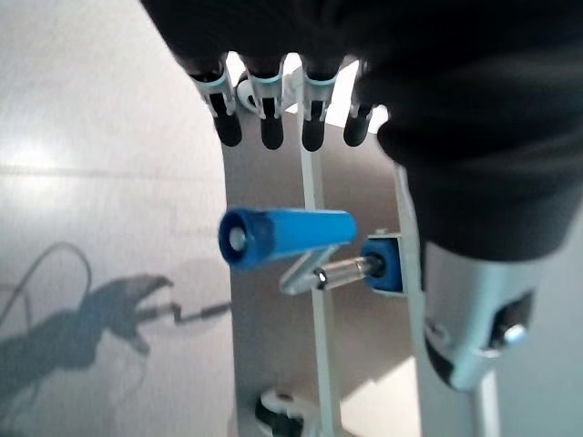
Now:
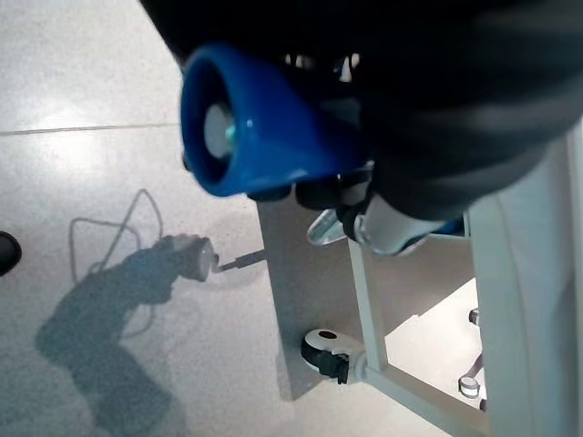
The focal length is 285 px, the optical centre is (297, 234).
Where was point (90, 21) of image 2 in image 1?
[109, 102]
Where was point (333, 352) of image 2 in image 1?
[289, 416]
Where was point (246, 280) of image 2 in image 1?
[208, 333]
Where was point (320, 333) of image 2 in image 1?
[276, 395]
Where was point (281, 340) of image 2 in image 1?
[234, 400]
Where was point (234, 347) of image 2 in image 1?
[187, 404]
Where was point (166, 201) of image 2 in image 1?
[144, 250]
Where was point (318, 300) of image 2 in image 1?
[274, 359]
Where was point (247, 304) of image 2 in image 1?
[205, 357]
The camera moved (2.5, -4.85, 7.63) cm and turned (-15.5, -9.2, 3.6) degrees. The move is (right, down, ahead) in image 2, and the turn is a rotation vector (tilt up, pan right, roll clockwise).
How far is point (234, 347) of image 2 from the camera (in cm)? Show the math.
Same point in image 1: (187, 404)
Lens distortion: small
Corrected for the turn = (187, 404) rotated by (15.5, 9.2, -3.6) degrees = (253, 311)
Shift in y = 311 - 347 = -36 px
Pixels from centre = 311 - 234 = 77 px
Depth = (focal length * move down - pixels from centre * move ahead) / shift = (285 * (-4.85) - 77 * 7.63) / (-36) = (-1382.25 - 587.51) / (-36) = -1969.76 / (-36) = 54.7 cm
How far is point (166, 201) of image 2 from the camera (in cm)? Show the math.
Same point in image 1: (144, 250)
Lens distortion: small
Corrected for the turn = (144, 250) rotated by (15.5, 9.2, -3.6) degrees = (196, 181)
Shift in x = 196 - 166 = 30 px
Pixels from centre = 196 - 297 = -101 px
Depth = (focal length * move right - pixels from centre * move ahead) / shift = (285 * 2.5 - (-101) * 7.63) / 30 = (712.5 - (-770.63)) / 30 = 1483.13 / 30 = 49.4 cm
